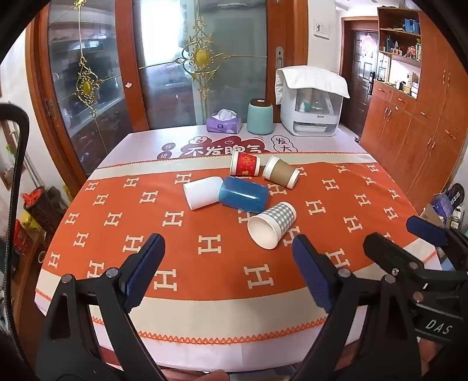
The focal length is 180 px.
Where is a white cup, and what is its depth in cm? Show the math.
Pixel: (202, 192)
Opposite edges: (186, 197), (220, 187)
Size in the image = √((220 − 186)² + (197 − 187)²) = 35 px
True size ≈ 8.1 cm
Depth = focal length × true size ÷ size in the image = 180 × 8.1 ÷ 35 = 41.7 cm
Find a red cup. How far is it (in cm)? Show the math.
Pixel: (244, 165)
Opposite edges: (230, 162), (259, 165)
Size in the image = √((259 − 230)² + (165 − 162)²) = 29 px
True size ≈ 7.8 cm
Depth = focal length × true size ÷ size in the image = 180 × 7.8 ÷ 29 = 48.4 cm
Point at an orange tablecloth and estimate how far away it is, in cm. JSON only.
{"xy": [117, 205], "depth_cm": 43.0}
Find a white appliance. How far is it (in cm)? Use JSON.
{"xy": [311, 103], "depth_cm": 63.5}
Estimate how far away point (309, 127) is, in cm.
69.0
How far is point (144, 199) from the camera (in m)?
0.451
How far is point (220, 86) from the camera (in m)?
0.756
